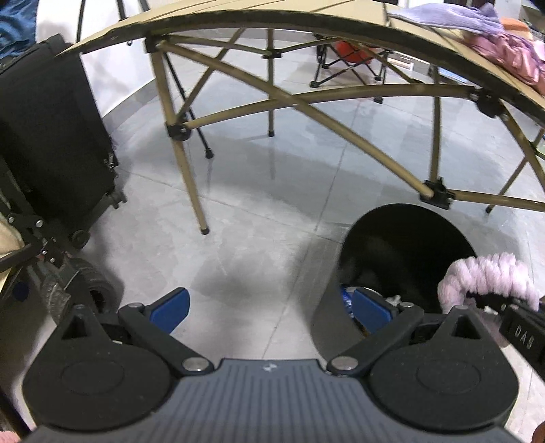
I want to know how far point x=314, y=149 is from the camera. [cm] 80.2 centimetres
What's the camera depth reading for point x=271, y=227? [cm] 63.4 centimetres
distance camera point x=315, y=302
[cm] 52.7 centimetres
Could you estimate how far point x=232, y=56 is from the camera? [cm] 135.5 centimetres
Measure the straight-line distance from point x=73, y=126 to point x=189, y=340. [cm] 56.2 centimetres
